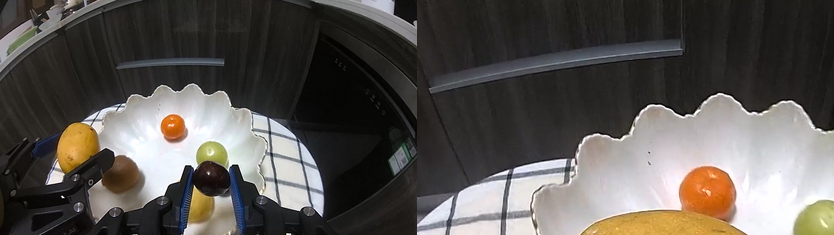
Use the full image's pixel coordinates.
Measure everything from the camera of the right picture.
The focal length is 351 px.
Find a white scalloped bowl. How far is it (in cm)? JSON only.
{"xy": [624, 163], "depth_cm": 28.9}
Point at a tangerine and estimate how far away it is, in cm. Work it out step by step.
Location: (708, 190)
Edges: (680, 183), (736, 198)
Size in the image = sqrt((736 - 680)^2 + (198 - 183)^2) = 58 px
Real size ≈ 4.5 cm
Distance from the camera = focal length * real size / size in the image = 351 * 4.5 / 58 = 27.2 cm
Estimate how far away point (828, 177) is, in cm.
28.6
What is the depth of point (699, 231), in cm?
9.7
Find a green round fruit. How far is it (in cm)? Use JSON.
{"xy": [822, 230], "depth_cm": 23.1}
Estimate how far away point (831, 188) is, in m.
0.284
